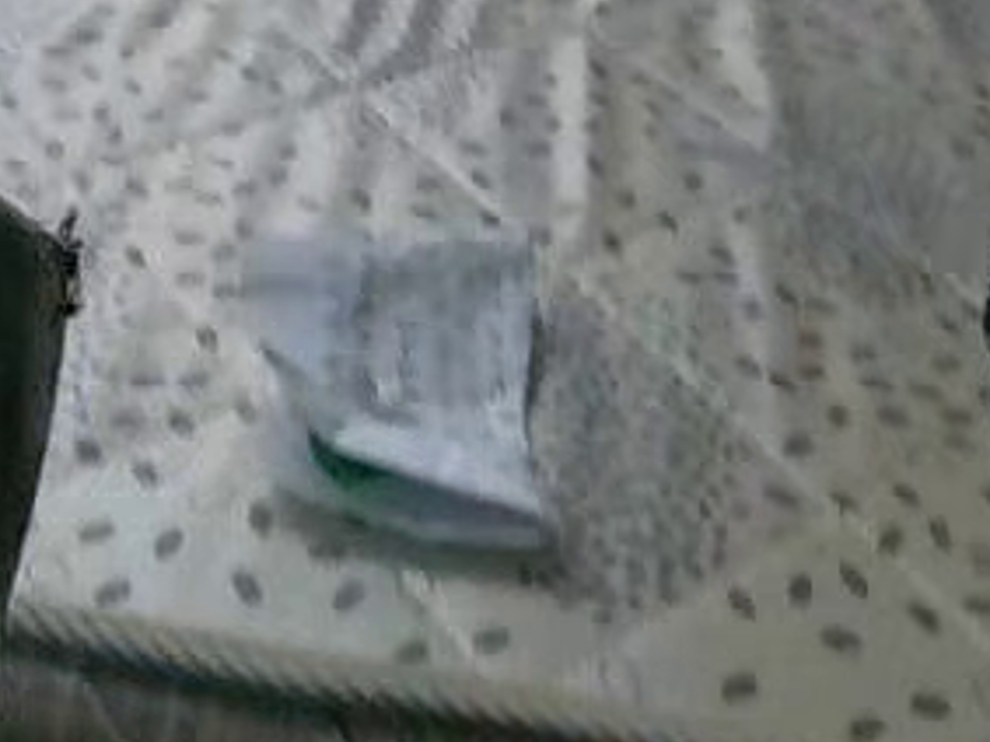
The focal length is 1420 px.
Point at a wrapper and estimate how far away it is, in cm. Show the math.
Location: (411, 379)
Edge pixels: (384, 234), (406, 534)
Size in pixels = sqrt((406 - 384)^2 + (534 - 234)^2) = 301 px
True size: about 7.4 cm
Depth = focal length * true size / size in pixels = 1420 * 7.4 / 301 = 34.9 cm
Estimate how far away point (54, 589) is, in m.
0.302
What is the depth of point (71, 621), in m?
0.296
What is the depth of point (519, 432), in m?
0.344
